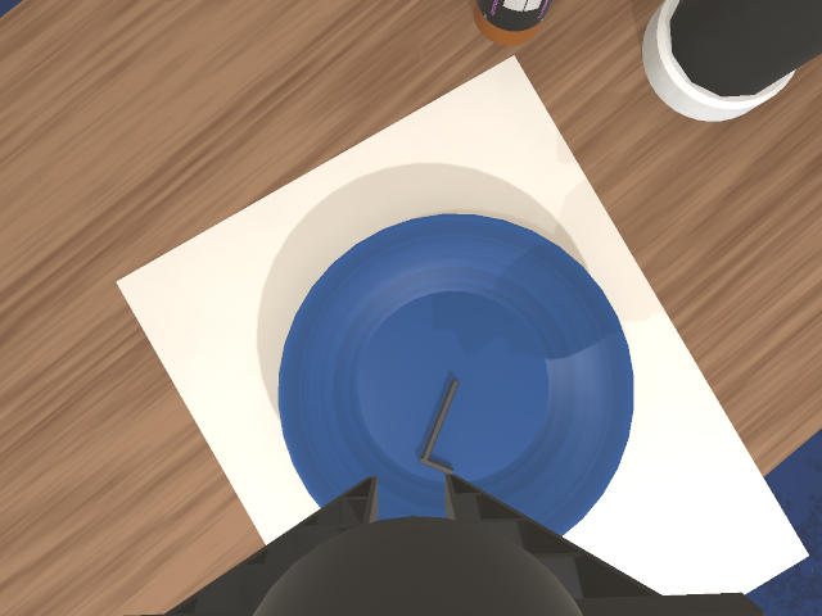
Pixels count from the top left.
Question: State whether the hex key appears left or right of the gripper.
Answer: Right.

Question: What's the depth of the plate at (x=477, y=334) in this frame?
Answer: 11.4 inches.

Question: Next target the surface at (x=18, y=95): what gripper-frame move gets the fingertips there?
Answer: Left: 9.8 inches, up: 7.7 inches and forward: 5.8 inches.

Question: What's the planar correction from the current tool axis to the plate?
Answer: Right: 1.7 inches and up: 1.7 inches.

